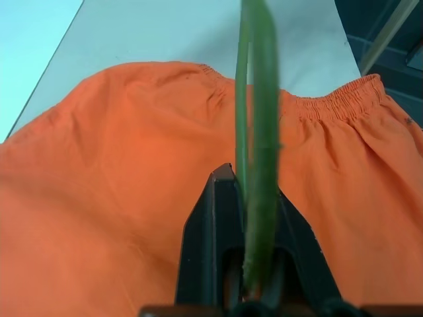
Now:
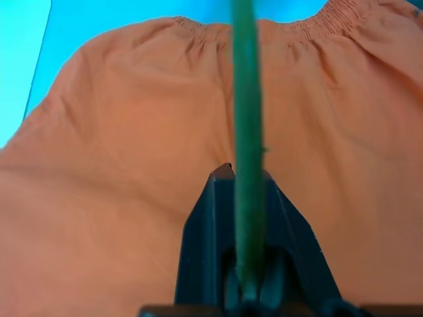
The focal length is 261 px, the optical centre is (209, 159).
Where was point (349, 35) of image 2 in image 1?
[353, 125]
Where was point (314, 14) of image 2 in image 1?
[324, 97]
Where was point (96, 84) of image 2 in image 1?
[111, 109]
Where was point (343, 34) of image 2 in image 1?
[348, 123]
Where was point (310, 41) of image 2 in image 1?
[319, 121]
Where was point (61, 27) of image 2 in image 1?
[84, 40]
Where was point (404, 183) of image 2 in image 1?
[385, 276]
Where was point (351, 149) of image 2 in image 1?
[343, 232]
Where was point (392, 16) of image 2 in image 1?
[390, 119]
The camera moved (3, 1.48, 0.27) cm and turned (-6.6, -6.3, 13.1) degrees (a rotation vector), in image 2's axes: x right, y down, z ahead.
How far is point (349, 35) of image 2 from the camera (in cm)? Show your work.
Same point in image 1: (353, 125)
Lens distortion: small
Without the rotation = (353, 125) rotated by (6.6, 6.3, -13.1) degrees = (381, 52)
Parallax in x = 381 - 349 = 32 px
Pixels from centre = 381 - 209 = 172 px
Depth = (focal length * move right - pixels from centre * move ahead) / parallax = (261 * 3 - 172 * 0.27) / 32 = (783 - 46.44) / 32 = 736.56 / 32 = 23.0 cm
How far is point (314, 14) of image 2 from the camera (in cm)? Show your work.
Same point in image 1: (324, 97)
Lens distortion: small
Without the rotation = (324, 97) rotated by (6.6, 6.3, -13.1) degrees = (343, 29)
Parallax in x = 343 - 314 = 29 px
Pixels from centre = 343 - 209 = 134 px
Depth = (focal length * move right - pixels from centre * move ahead) / parallax = (261 * 3 - 134 * 0.27) / 29 = (783 - 36.18) / 29 = 746.82 / 29 = 25.8 cm
